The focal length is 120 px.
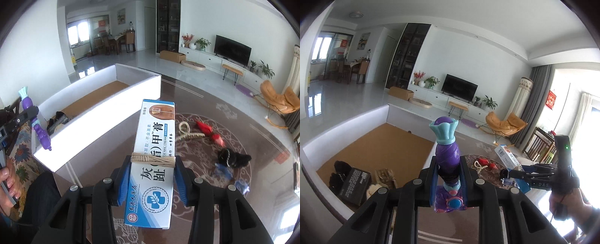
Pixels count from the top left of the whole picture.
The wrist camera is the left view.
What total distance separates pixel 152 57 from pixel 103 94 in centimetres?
296.0

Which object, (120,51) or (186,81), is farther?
(120,51)

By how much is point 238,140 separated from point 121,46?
15.566 feet

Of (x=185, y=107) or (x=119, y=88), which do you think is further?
(x=119, y=88)

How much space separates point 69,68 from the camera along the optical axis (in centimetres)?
219.8

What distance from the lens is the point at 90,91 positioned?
50.2 cm

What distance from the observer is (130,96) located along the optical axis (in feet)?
1.087

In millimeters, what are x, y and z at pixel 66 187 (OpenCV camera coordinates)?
(-224, 155, 212)

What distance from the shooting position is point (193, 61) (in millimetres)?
2393

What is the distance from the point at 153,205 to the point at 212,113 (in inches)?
16.25

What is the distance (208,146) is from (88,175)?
333 millimetres

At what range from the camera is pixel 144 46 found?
362.8cm

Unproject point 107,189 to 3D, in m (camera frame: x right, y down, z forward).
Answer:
(-0.028, 0.038, 0.060)

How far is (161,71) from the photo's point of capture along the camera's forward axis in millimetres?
2058

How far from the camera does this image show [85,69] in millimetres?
2474

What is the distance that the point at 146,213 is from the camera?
0.243 ft

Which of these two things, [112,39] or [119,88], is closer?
[119,88]
